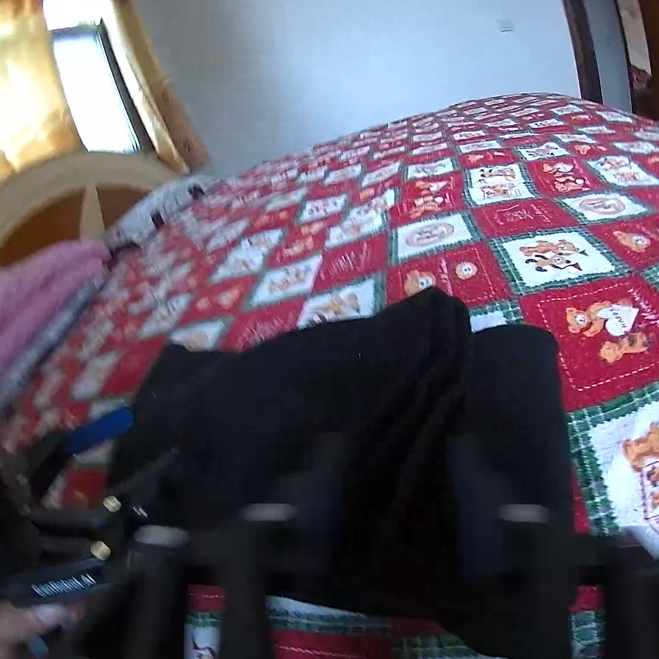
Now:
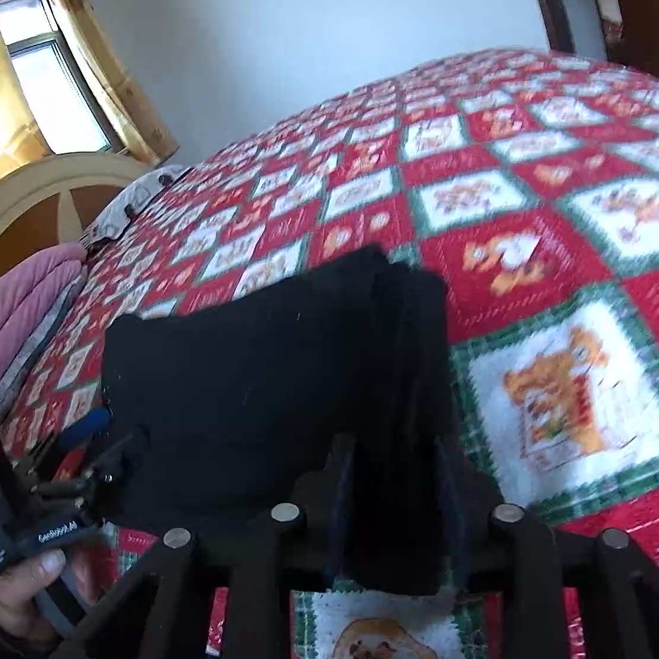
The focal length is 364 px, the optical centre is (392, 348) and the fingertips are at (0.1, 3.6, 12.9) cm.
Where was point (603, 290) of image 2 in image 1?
out of view
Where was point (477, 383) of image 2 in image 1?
[598, 451]
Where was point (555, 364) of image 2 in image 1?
out of view
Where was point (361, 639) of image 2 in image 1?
out of view
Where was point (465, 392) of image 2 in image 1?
[588, 459]
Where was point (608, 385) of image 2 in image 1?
out of view
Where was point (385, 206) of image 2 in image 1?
[468, 255]
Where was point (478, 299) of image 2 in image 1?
[589, 367]
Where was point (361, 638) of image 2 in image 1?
out of view
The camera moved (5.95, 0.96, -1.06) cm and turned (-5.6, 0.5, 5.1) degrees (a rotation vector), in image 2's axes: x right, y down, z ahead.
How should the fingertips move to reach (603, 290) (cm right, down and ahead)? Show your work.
Match in image 1: out of view, so can't triangulate
Estimated depth ~ 14.7 cm
Right of the camera ~ 9.8 cm
Down from the camera ~ -2.7 cm
From the fingertips = (right, down, depth) - fingertips = (9.8, -2.7, 14.7) - (0.1, 3.6, 12.9) = (9.7, -6.3, 1.8) cm
Between the fingers? no
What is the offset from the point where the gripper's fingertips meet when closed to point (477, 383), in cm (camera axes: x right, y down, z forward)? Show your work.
Match in image 1: (598, 451)
Lens distortion: too large to triangulate
Estimated depth ~ 15.5 cm
Right of the camera = (x - centre x) * depth / focal length = (477 - 392) * 15.5 / 364 = 3.6 cm
Down from the camera = (y - centre y) * depth / focal length = (383 - 348) * 15.5 / 364 = 1.5 cm
From the fingertips = (right, down, depth) - fingertips = (3.6, 1.5, 15.5) - (0.1, 3.6, 12.9) = (3.5, -2.1, 2.6) cm
Between the fingers? no
